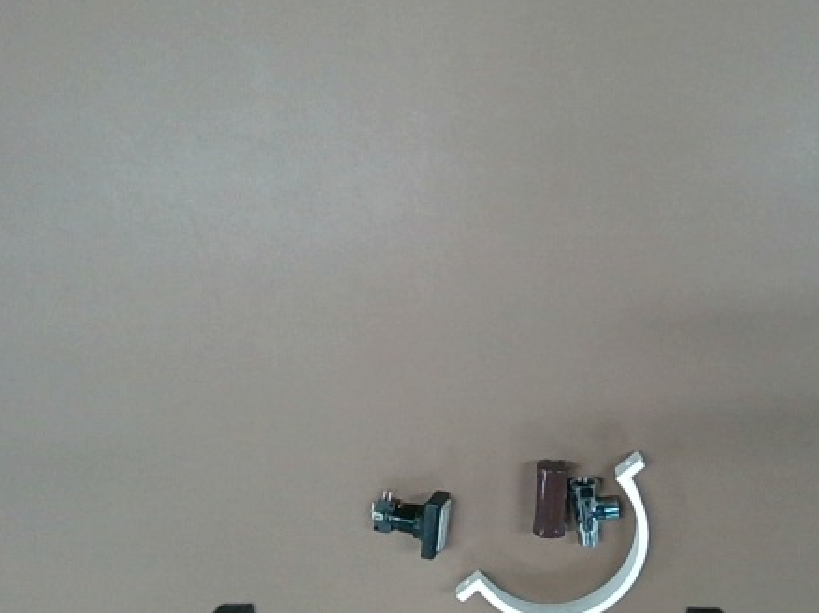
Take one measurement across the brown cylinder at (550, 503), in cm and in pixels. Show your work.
Physical size: about 6.4 cm
Edges: (549, 537), (553, 461)
Size in the image = sqrt((553 - 549)^2 + (537 - 461)^2) = 76 px
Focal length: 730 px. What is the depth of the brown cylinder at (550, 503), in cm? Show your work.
Distance = focal length * physical size / size in the image = 730 * 6.4 / 76 = 61.5 cm
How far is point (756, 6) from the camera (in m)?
0.552
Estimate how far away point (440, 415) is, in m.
0.613
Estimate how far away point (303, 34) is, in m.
0.555
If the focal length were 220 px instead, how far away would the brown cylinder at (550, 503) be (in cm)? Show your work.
Distance = focal length * physical size / size in the image = 220 * 6.4 / 76 = 18.5 cm
